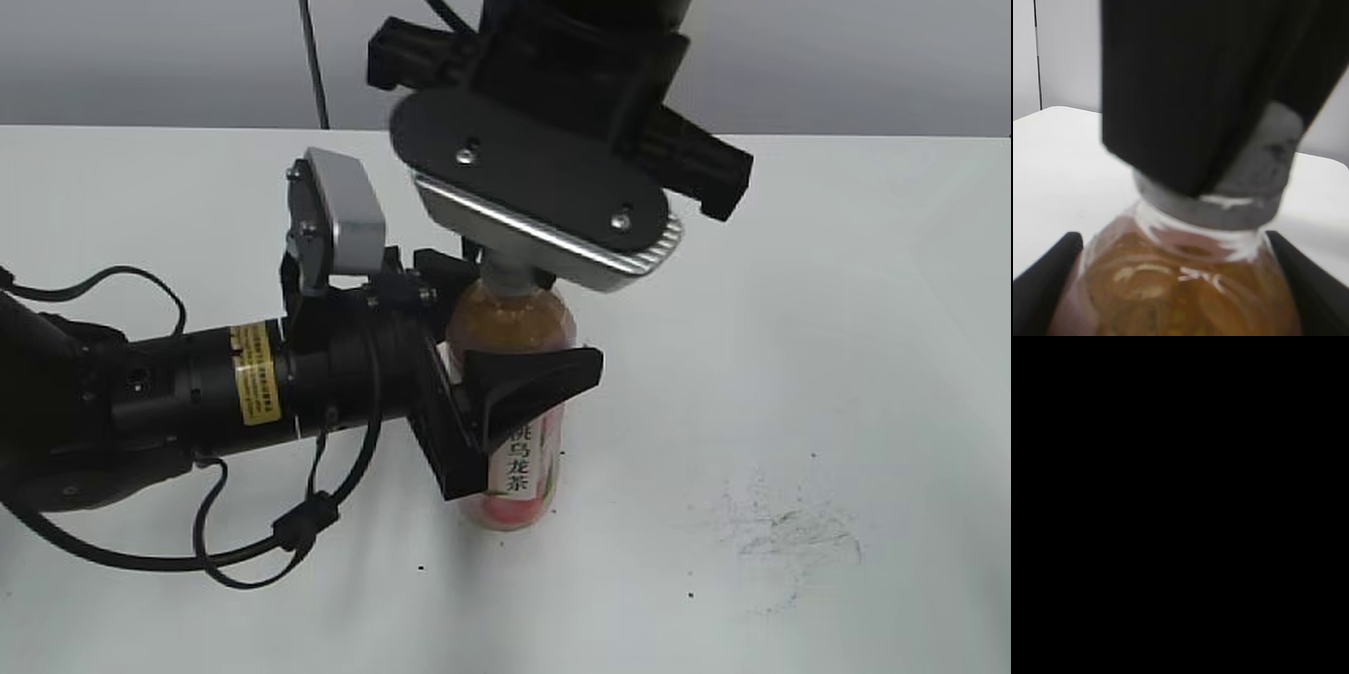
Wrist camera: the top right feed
Relative to the camera, pixel <1029, 170> sits at a depth of 45.0cm.
The estimated depth of pixel <1056, 84> from the camera is 70.6cm.
In this image, pixel <1070, 156> is behind pixel <1340, 289> by roughly 41.6cm.
